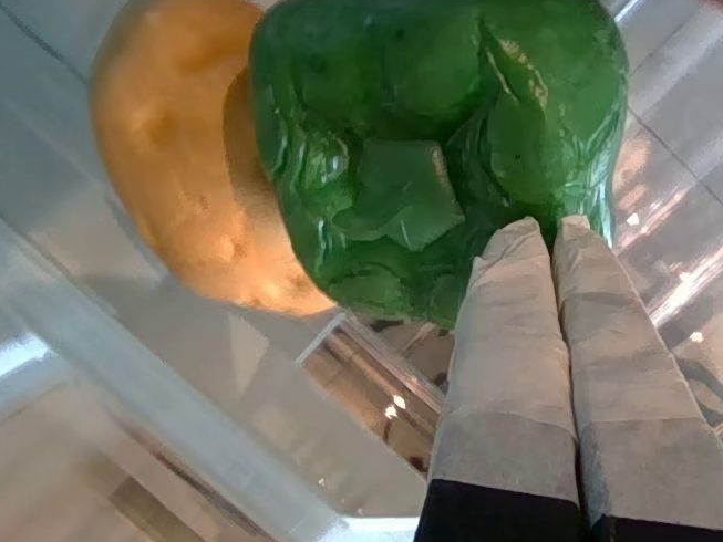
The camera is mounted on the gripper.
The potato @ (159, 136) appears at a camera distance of nineteen centimetres.
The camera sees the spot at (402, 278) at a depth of seventeen centimetres.
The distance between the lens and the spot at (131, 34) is nineteen centimetres.
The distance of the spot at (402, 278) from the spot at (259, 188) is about five centimetres.
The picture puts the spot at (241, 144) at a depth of nineteen centimetres.
